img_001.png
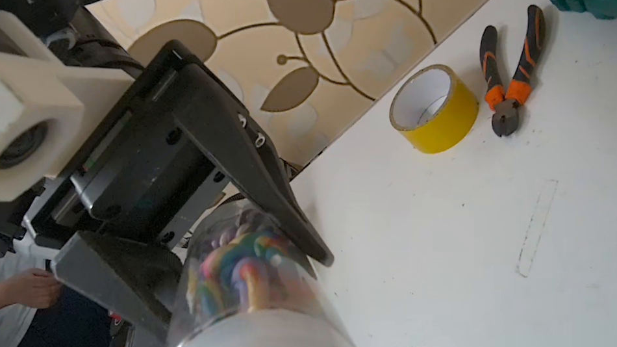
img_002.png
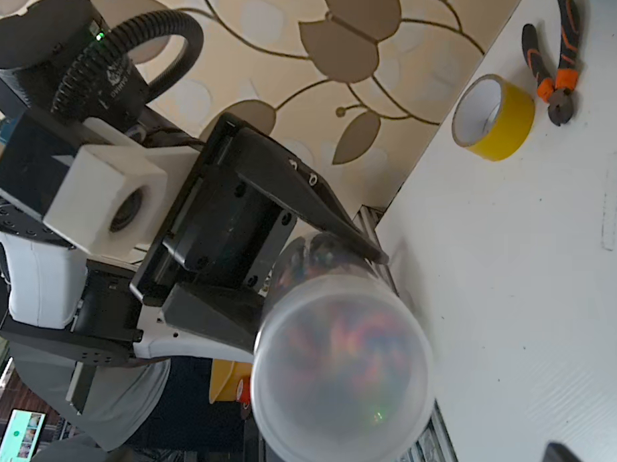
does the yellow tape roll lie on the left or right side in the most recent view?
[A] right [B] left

A

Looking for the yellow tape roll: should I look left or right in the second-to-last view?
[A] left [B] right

B

